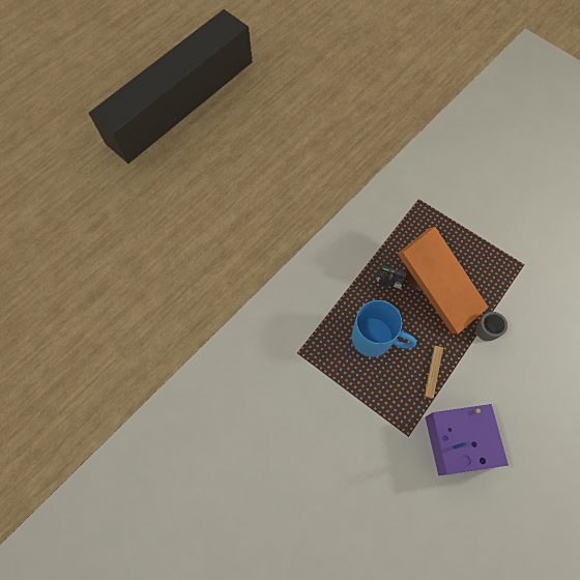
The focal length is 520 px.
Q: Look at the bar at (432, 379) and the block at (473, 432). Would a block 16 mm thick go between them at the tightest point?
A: Yes.
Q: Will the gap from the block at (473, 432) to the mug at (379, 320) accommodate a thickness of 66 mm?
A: Yes.
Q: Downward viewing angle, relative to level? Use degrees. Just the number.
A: 69
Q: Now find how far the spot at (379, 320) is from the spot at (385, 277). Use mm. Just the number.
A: 85
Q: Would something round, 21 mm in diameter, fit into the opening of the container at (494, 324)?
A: Yes.
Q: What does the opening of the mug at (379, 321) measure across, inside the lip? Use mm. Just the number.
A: 77
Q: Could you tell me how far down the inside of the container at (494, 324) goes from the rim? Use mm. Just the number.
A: 41
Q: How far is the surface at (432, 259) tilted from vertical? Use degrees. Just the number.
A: 64
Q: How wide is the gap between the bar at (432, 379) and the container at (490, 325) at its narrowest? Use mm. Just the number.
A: 73
